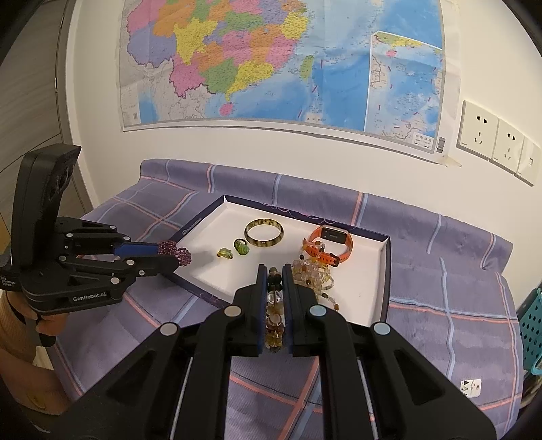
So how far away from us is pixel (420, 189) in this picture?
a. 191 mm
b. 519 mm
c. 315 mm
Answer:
c.
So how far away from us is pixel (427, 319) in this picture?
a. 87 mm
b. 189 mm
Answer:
b.
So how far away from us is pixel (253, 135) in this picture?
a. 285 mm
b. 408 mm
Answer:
b.
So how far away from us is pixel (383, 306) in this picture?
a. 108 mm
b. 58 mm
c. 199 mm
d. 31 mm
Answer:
c.
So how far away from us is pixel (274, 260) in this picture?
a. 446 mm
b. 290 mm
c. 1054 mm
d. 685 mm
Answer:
b.
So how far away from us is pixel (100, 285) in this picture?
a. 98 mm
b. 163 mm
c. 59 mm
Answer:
a.
